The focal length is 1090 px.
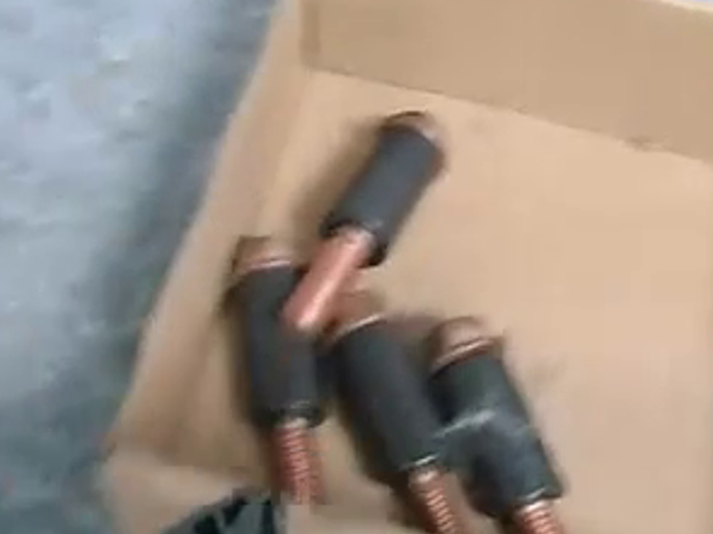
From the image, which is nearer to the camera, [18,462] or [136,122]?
[18,462]

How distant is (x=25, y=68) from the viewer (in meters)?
0.290

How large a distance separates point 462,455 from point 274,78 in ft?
0.318

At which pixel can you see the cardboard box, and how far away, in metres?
(615, 49), 0.268 metres

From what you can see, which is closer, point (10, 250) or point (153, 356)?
point (153, 356)

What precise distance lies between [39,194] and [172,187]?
0.032 meters

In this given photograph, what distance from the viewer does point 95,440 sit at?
0.777 ft

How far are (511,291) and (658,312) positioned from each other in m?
0.037

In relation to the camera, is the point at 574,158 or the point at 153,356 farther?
the point at 574,158

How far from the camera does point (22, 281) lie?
257 mm

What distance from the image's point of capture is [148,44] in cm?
29.9

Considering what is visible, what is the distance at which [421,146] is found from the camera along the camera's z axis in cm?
26.8

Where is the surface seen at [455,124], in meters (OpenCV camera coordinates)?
(0.026, -0.038, 0.291)

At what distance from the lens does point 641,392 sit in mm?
253

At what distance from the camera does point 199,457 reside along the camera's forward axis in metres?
0.236

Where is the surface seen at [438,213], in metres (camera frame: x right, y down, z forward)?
(0.021, -0.013, 0.275)

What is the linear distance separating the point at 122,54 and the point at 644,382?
0.161 m

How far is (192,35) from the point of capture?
30.2 centimetres
